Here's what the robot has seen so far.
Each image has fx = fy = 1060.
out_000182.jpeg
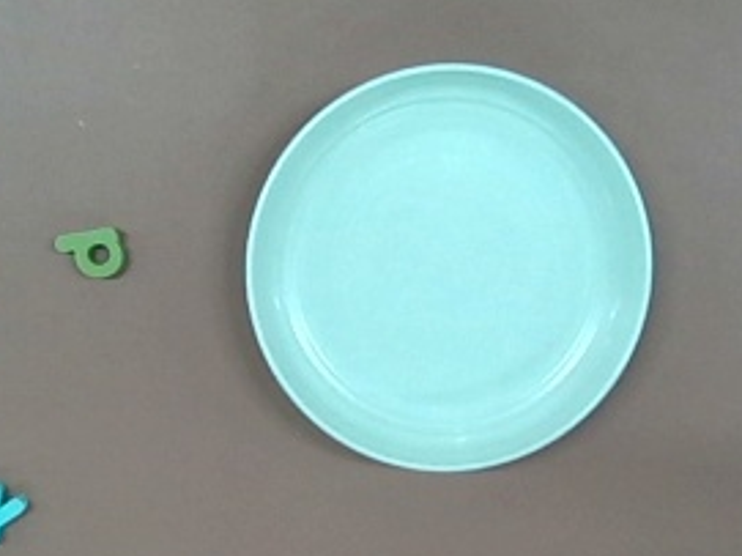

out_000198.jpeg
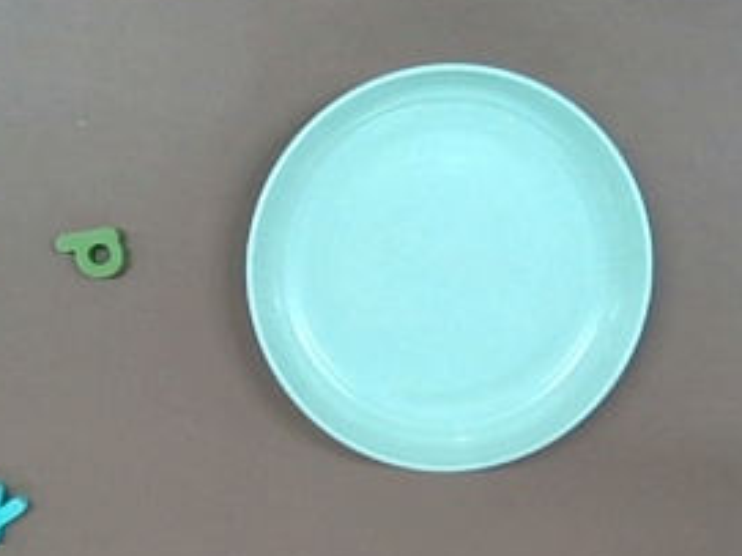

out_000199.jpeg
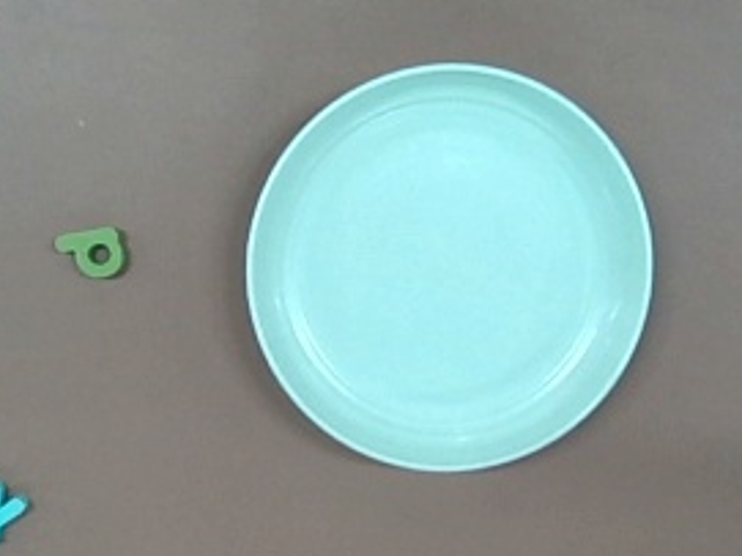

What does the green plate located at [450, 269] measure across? Maybe 20.0 centimeters.
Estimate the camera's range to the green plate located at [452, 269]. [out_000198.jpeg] Approximately 54.0 centimeters.
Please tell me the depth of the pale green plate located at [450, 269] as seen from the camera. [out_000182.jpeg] Looks like 54.0 centimeters.
